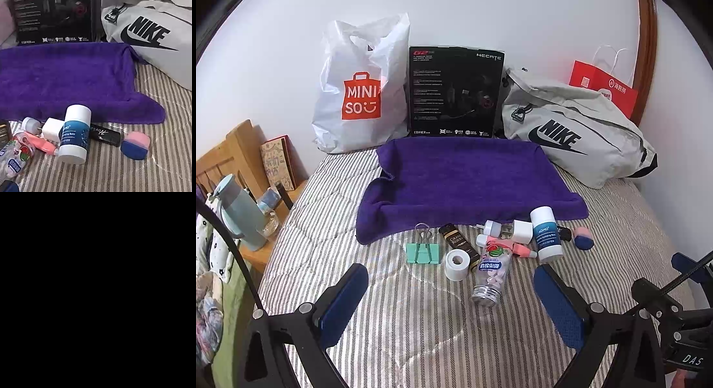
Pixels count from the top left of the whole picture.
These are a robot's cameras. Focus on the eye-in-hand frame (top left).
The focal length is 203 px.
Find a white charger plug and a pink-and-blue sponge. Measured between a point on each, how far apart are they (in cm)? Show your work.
White charger plug: pixel (52, 128), depth ≈ 27.7 cm
Pink-and-blue sponge: pixel (135, 146), depth ≈ 26.4 cm
Difference across the image ≈ 11.6 cm
Depth difference = 27.7 - 26.4 = 1.3 cm
Straight-line distance = √(difference across the image² + depth difference²) = √(11.6² + 1.3²) = 11.7 cm
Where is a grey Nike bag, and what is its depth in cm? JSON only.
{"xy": [184, 32], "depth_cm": 31.1}
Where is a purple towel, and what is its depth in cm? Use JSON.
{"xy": [52, 81], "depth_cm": 38.5}
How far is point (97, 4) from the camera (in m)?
0.44
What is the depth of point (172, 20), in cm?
32.4
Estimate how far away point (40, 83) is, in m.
0.38
